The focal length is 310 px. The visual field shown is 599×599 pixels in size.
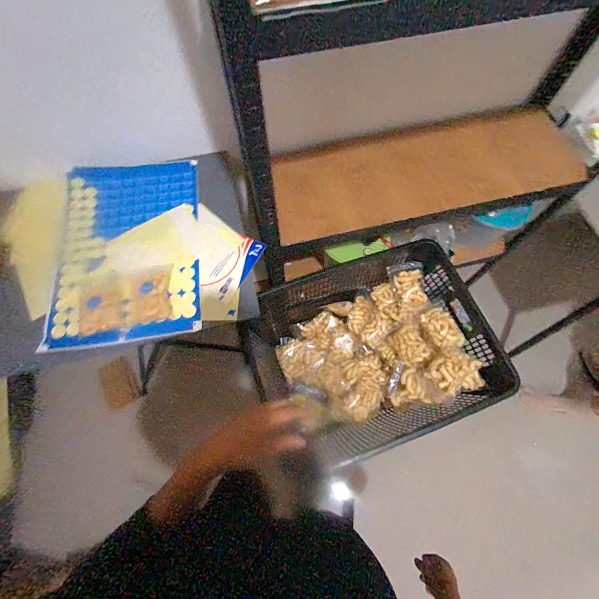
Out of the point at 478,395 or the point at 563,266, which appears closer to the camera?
the point at 478,395

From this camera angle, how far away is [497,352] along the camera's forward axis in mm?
717

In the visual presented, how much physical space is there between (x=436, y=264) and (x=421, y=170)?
282 millimetres

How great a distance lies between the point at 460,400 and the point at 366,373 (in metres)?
0.241

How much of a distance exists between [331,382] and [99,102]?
35.86 inches

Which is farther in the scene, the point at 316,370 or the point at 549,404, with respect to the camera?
the point at 549,404

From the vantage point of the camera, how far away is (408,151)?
2.923 ft

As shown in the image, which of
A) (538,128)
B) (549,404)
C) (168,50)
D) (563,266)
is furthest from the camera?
(549,404)

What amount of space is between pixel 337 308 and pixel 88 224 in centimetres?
69.0

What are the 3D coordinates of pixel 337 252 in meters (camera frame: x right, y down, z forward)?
(0.121, -0.147, 0.954)

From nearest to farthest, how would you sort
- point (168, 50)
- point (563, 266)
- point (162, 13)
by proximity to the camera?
1. point (162, 13)
2. point (168, 50)
3. point (563, 266)

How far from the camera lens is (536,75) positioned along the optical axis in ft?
2.839

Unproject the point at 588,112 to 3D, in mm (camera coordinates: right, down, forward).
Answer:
(934, -601, 994)

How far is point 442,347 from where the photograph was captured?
30.64 inches

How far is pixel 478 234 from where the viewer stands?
43.77 inches

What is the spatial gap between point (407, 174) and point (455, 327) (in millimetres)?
446

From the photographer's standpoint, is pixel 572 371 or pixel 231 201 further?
pixel 572 371

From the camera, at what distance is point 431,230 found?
3.265ft

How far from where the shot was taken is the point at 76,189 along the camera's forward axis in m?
0.776

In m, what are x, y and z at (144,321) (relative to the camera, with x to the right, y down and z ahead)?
(-0.312, 0.046, 0.615)

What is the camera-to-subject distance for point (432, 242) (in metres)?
0.822

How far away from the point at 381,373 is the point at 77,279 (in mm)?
788

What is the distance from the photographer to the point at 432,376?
72.0 cm
